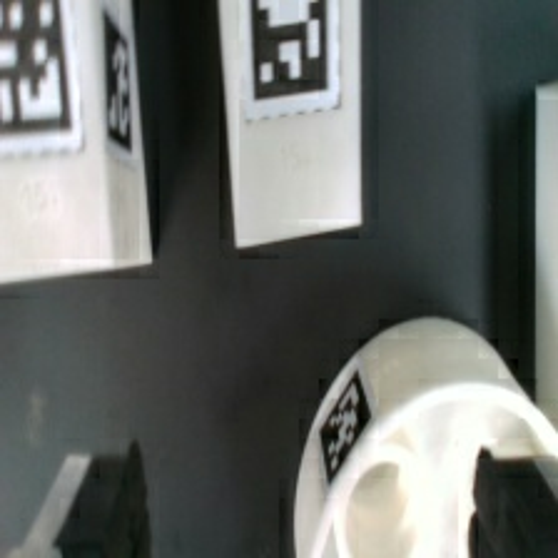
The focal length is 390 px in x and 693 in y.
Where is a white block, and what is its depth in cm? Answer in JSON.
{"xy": [295, 130], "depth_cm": 10.5}
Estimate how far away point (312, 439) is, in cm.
15.5
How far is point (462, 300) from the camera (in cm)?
15.4
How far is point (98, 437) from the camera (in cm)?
15.5
